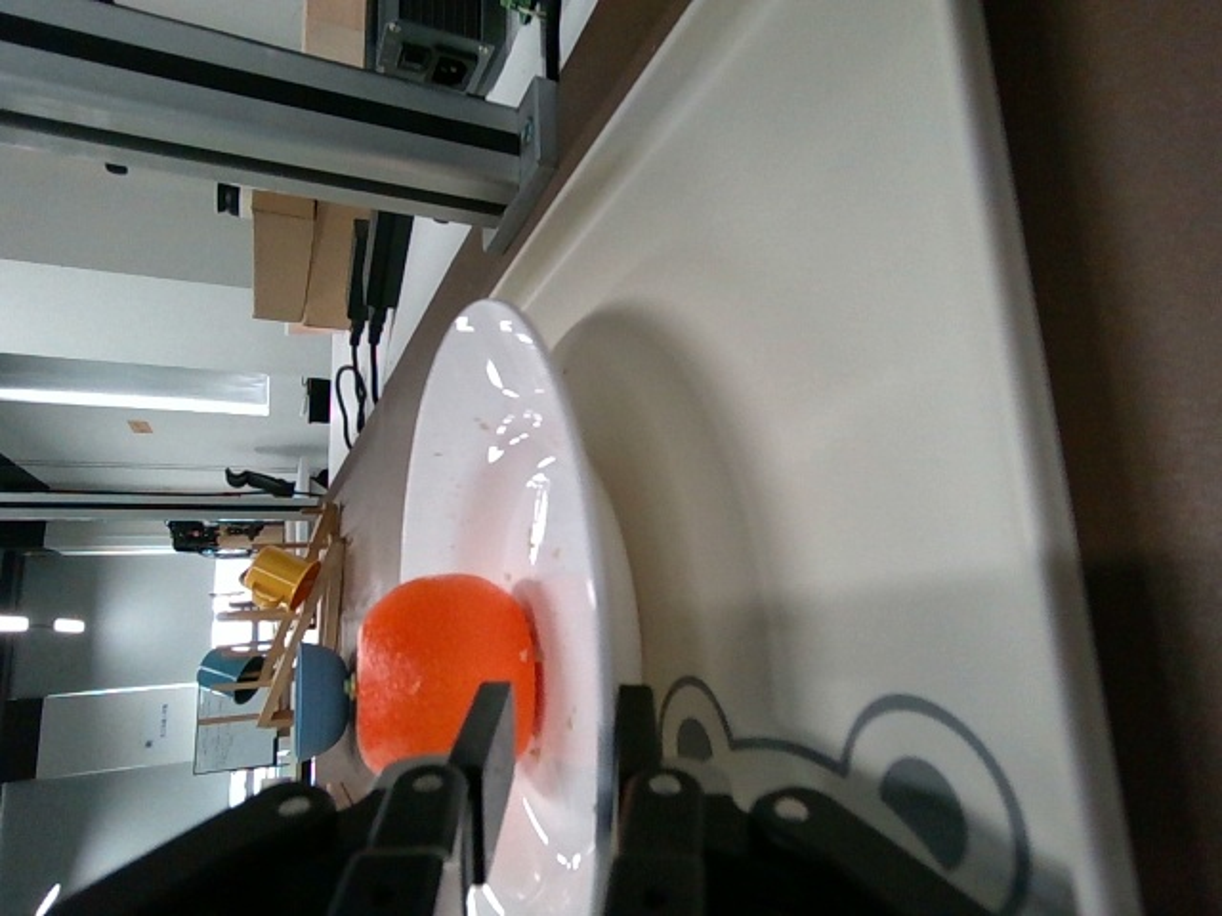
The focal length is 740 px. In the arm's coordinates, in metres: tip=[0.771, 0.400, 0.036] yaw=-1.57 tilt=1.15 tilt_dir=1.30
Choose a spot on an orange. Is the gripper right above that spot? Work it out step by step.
Orange: pixel (447, 634)
Where the gripper would land: (686, 715)
Offset right in the picture ≈ -0.069 m
Offset up in the picture ≈ 0.016 m
Picture right, in the arm's axes = (cos(yaw), sin(yaw)) = (cos(-1.57), sin(-1.57)) = (0.001, -1.000)
Picture up, in the arm's axes = (-sin(yaw), cos(yaw)) = (1.000, 0.001)
Move = offset right × picture right + offset up × picture up = -0.069 × (0.001, -1.000) + 0.016 × (1.000, 0.001) = (0.016, 0.069) m
Target = tip + move = (0.771, 0.400) + (0.016, 0.069) = (0.787, 0.469) m
Length of the move = √(0.016² + 0.069²) = 0.071 m
Lined up (within 0.02 m)? 0.071 ≥ 0.02, so no
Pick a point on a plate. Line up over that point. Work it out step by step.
Plate: pixel (506, 506)
Where the gripper would land: (686, 715)
Offset right in the picture ≈ -0.105 m
Offset up in the picture ≈ 0.057 m
Picture right, in the arm's axes = (cos(yaw), sin(yaw)) = (cos(-1.57), sin(-1.57)) = (0.001, -1.000)
Picture up, in the arm's axes = (-sin(yaw), cos(yaw)) = (1.000, 0.001)
Move = offset right × picture right + offset up × picture up = -0.105 × (0.001, -1.000) + 0.057 × (1.000, 0.001) = (0.057, 0.105) m
Target = tip + move = (0.771, 0.400) + (0.057, 0.105) = (0.828, 0.505) m
Length of the move = √(0.057² + 0.105²) = 0.119 m
Lined up already (within 0.02 m)? 0.119 ≥ 0.02, so no
